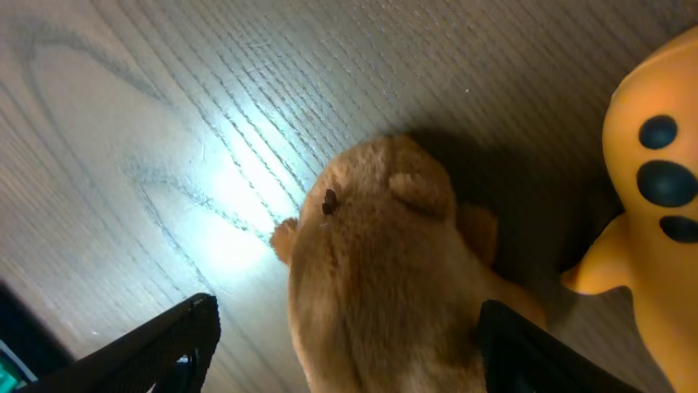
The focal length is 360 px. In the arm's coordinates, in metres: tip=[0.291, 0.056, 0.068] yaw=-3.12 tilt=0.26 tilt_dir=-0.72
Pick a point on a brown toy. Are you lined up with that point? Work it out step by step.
Brown toy: pixel (390, 282)
Where the gripper would land: (349, 313)
Offset right in the picture: about 0.011 m
Offset up in the picture: about 0.007 m
Picture right, in the arm's axes = (cos(yaw), sin(yaw)) = (cos(-3.12), sin(-3.12)) = (-1.000, -0.022)
Picture up, in the arm's axes = (-sin(yaw), cos(yaw)) = (0.022, -1.000)
Move = offset right * picture right + offset up * picture up = 0.011 * (-1.000, -0.022) + 0.007 * (0.022, -1.000) = (-0.011, -0.007) m
Target = tip + move = (0.291, 0.056) + (-0.011, -0.007) = (0.280, 0.049) m
Length of the move = sqrt((-0.011)^2 + (-0.007)^2) = 0.013 m
Lined up (within 0.02 m)? 0.013 < 0.02, so yes
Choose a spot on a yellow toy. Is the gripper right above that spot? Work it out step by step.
Yellow toy: pixel (640, 257)
Where the gripper would land: (349, 313)
Offset right in the picture: about 0.094 m
Offset up in the picture: about 0.006 m
Picture right, in the arm's axes = (cos(yaw), sin(yaw)) = (cos(-3.12), sin(-3.12)) = (-1.000, -0.022)
Picture up, in the arm's axes = (-sin(yaw), cos(yaw)) = (0.022, -1.000)
Move = offset right * picture right + offset up * picture up = 0.094 * (-1.000, -0.022) + 0.006 * (0.022, -1.000) = (-0.094, -0.008) m
Target = tip + move = (0.291, 0.056) + (-0.094, -0.008) = (0.197, 0.048) m
Length of the move = sqrt((-0.094)^2 + (-0.008)^2) = 0.094 m
Lined up (within 0.02 m)? 0.094 >= 0.02, so no
